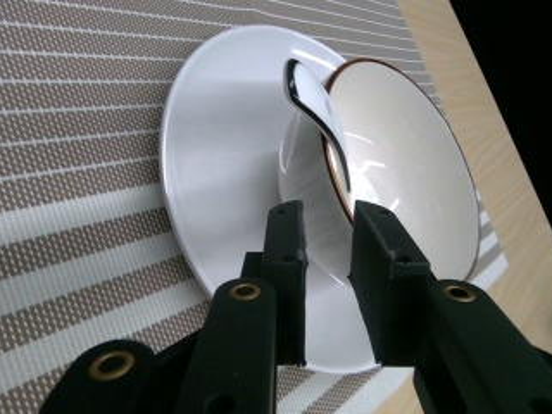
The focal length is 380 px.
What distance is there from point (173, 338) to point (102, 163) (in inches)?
3.09

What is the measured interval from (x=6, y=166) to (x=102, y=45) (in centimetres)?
7.2

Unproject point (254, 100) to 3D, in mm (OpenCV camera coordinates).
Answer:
(-12, -60, 212)

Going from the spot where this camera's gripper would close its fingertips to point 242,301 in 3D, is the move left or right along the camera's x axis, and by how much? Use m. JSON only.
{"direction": "left", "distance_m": 0.021}

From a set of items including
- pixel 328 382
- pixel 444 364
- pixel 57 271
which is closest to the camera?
pixel 444 364

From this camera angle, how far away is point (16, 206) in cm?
13.7

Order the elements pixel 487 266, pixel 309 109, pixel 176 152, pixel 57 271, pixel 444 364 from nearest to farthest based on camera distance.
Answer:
1. pixel 444 364
2. pixel 309 109
3. pixel 57 271
4. pixel 176 152
5. pixel 487 266

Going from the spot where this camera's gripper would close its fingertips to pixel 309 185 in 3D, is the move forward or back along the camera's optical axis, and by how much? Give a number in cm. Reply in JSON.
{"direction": "forward", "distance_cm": 3.4}

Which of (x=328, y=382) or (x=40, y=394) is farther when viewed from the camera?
(x=328, y=382)

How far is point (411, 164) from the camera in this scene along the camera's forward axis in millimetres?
209

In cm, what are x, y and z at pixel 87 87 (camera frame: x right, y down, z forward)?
(-8.1, -5.2, 16.5)

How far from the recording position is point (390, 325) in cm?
7.7

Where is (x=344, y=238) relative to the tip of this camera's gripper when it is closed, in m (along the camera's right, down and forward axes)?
(0.010, 0.005, 0.028)

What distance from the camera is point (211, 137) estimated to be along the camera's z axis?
0.609ft

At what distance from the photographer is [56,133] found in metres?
0.152

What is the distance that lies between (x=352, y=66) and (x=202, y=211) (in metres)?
0.094

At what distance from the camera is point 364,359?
0.189 metres

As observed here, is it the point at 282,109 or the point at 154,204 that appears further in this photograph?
the point at 282,109

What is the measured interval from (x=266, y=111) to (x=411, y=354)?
0.167m

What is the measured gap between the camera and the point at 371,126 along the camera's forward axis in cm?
20.4

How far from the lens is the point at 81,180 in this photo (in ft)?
0.500

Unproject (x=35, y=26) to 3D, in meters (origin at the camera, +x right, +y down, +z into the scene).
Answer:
(-0.100, -0.075, 0.160)

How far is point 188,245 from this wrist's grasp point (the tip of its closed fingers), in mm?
63

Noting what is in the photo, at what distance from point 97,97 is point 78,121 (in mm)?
15

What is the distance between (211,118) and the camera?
0.188 m

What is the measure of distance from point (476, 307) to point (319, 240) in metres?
0.089

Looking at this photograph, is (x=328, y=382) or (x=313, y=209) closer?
(x=313, y=209)
